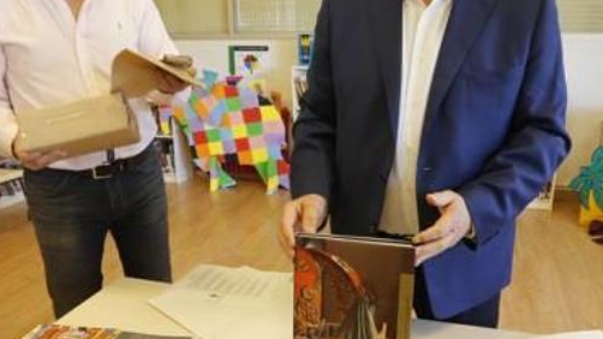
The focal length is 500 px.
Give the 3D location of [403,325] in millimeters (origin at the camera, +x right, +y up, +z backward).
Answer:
(156, -234, -775)

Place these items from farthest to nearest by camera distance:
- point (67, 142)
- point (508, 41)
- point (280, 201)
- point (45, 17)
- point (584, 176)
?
point (280, 201) > point (584, 176) > point (45, 17) > point (67, 142) > point (508, 41)

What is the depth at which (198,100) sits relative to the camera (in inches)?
153

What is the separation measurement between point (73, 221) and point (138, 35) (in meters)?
0.53

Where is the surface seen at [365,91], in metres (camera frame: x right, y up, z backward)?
(0.13, 0.16, -1.01)

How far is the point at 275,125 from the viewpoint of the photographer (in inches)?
149

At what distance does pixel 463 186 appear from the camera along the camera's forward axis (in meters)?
0.96

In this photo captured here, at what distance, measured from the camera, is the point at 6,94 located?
1356 mm

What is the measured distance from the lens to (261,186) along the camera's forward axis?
406cm

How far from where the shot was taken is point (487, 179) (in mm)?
908

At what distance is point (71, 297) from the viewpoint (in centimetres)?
146

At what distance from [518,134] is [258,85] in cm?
322

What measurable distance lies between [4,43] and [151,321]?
779 mm

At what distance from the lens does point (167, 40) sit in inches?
59.7

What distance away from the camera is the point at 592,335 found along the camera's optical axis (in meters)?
0.92

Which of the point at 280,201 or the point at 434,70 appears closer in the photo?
the point at 434,70

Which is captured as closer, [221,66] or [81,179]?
[81,179]

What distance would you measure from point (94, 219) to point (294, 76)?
96.5 inches

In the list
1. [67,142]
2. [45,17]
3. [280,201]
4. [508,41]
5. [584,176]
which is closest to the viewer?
[508,41]

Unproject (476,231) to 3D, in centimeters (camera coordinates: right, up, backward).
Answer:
(31, -11, -87)

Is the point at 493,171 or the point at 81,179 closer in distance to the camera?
the point at 493,171

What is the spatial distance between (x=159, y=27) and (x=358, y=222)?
2.85ft

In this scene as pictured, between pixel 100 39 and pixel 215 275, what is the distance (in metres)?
0.68
